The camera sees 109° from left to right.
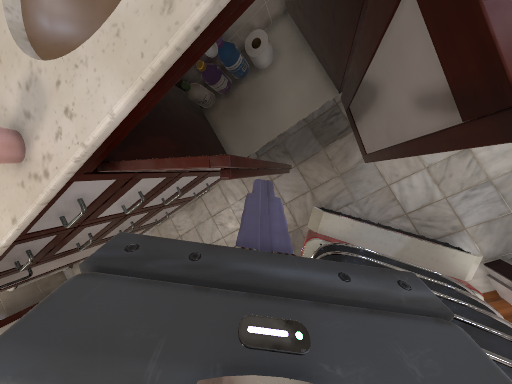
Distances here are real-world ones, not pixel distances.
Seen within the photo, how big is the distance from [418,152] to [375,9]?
273 mm

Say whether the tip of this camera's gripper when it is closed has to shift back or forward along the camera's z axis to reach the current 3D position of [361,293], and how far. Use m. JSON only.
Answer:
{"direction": "back", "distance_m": 0.143}

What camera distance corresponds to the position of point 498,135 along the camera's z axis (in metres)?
0.197

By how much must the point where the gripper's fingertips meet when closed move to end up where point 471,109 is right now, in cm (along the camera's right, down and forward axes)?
(25.0, -9.5, 0.9)

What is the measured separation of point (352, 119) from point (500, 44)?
0.599 meters

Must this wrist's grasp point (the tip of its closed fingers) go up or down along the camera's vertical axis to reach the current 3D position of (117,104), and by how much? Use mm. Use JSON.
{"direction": "up", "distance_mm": 110}

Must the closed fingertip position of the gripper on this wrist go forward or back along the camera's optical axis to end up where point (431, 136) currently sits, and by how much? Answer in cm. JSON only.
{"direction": "forward", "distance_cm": 9.6}

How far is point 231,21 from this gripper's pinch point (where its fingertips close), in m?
0.222

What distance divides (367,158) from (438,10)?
56.3 cm

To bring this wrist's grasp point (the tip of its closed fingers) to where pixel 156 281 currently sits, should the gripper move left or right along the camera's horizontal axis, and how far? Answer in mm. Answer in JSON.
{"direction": "left", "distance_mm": 39}

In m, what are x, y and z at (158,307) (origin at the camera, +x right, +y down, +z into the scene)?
(-0.027, 0.032, 0.050)

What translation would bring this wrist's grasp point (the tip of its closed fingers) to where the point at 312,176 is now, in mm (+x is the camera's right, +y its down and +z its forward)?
(281, -76, 720)

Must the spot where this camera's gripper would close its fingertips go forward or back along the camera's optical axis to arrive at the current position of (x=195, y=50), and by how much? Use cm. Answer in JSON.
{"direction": "forward", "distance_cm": 2.8}

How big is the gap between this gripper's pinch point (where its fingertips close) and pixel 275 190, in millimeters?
797

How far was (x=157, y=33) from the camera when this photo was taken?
20.2cm

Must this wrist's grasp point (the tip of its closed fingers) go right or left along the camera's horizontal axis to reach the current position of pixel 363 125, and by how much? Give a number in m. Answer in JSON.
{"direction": "right", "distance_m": 0.368}

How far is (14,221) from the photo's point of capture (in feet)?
1.172

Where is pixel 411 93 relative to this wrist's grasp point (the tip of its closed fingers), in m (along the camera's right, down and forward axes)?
(0.267, -0.171, 0.112)

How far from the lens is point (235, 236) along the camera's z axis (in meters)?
1.114

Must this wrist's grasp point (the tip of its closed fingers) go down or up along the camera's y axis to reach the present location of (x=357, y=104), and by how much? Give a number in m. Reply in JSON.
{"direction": "up", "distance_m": 0.294}
